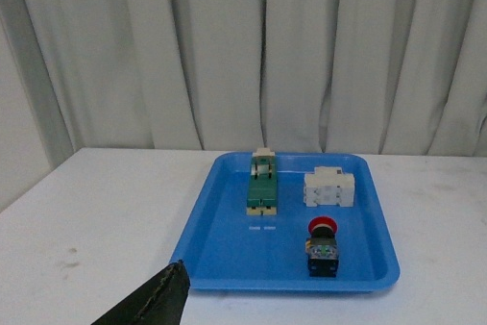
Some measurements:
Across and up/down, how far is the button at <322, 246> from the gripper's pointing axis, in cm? right 1.5 cm and down 22.3 cm
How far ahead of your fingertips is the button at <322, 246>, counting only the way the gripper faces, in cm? 28.3 cm
